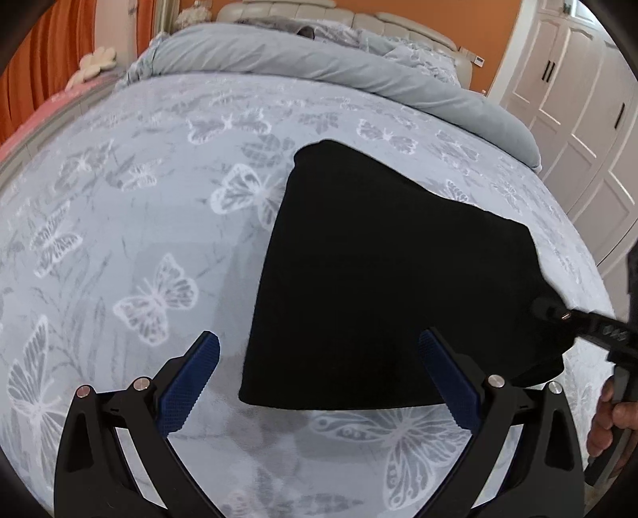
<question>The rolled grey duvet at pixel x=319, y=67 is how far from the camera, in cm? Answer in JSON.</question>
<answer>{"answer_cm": 62.2}</answer>
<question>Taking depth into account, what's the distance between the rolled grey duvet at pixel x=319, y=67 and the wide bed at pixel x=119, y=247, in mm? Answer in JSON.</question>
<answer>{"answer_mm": 784}</answer>
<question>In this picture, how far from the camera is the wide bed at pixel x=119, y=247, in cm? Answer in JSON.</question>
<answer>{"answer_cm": 17.7}</answer>
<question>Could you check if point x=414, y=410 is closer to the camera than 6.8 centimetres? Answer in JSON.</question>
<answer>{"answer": false}</answer>
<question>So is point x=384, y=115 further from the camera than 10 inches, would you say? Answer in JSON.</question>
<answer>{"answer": true}</answer>
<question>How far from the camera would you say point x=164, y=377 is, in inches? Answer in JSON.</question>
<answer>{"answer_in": 2.7}</answer>
